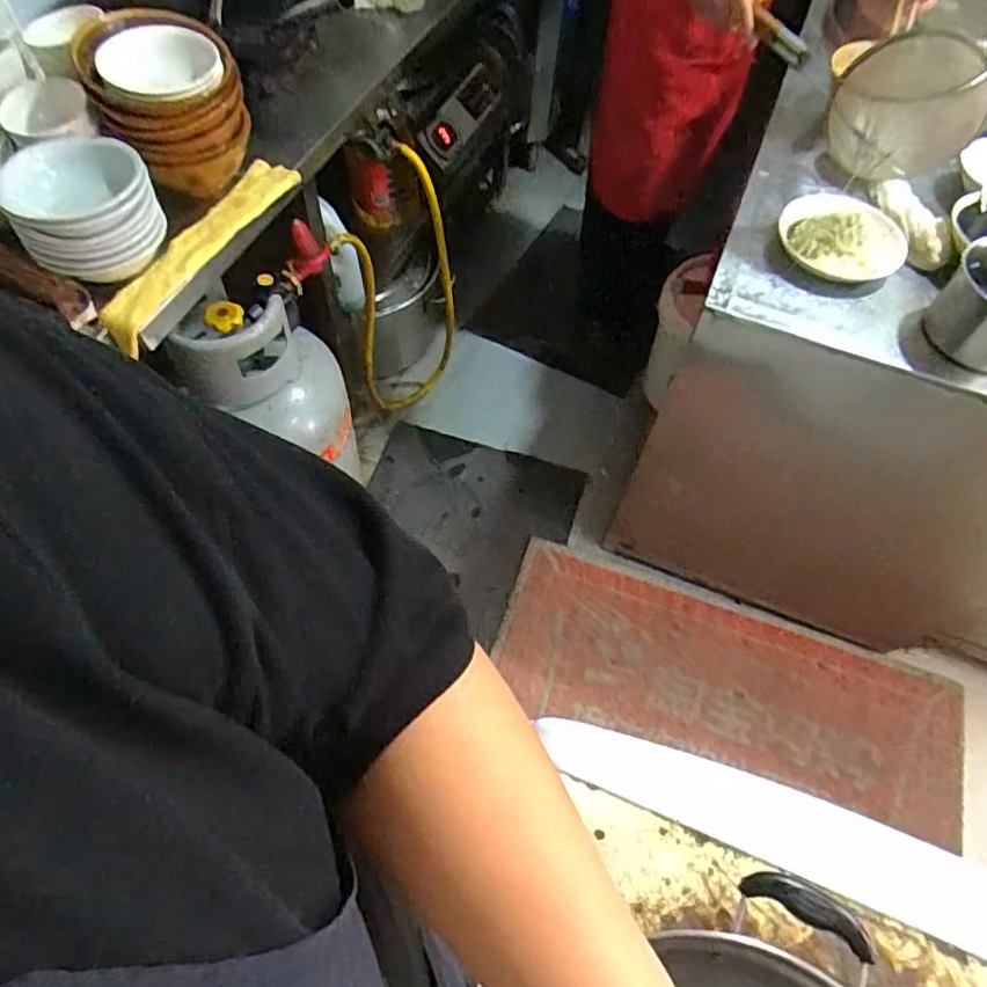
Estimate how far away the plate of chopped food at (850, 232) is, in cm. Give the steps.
Opposite edges: (778, 218), (905, 261)
True span: about 18.5 cm
Apparent span = sqrt((905 - 778)^2 + (261 - 218)^2) = 134 px
Focal length: about 660 px
Distance = focal length * true span / apparent span = 660 * 18.5 / 134 = 91.1 cm
